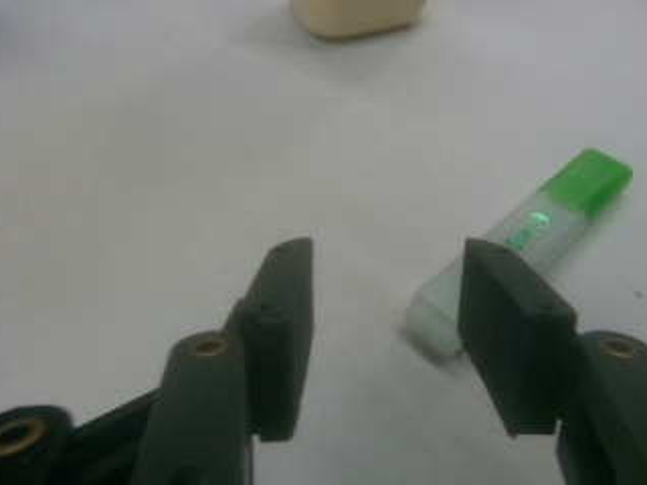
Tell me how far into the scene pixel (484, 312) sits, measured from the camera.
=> I'd say 8 cm.
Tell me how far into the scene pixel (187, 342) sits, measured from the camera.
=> I'd say 7 cm.
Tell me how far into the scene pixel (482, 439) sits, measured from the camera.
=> I'd say 13 cm.
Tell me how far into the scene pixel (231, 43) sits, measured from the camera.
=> I'd say 29 cm.
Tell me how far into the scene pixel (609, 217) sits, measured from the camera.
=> I'd say 18 cm.
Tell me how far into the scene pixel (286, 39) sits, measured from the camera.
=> I'd say 29 cm.
